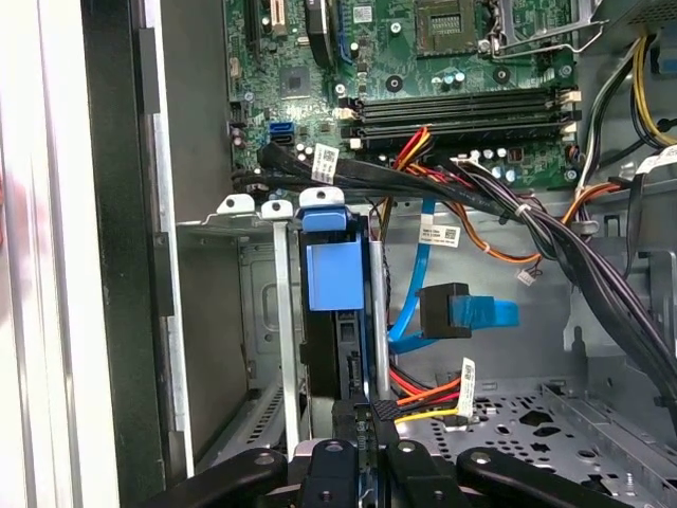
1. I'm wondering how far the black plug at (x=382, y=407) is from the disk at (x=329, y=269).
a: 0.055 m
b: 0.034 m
a: 0.055 m
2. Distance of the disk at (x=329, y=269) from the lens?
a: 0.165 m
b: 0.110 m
a: 0.165 m
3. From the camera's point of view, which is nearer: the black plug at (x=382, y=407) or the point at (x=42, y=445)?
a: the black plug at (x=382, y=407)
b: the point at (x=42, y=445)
a: the black plug at (x=382, y=407)
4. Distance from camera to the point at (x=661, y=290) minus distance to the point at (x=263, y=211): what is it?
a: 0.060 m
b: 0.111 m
a: 0.060 m
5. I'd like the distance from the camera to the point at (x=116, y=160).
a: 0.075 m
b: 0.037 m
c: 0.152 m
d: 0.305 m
c: 0.152 m
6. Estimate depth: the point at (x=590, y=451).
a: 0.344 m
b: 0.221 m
b: 0.221 m
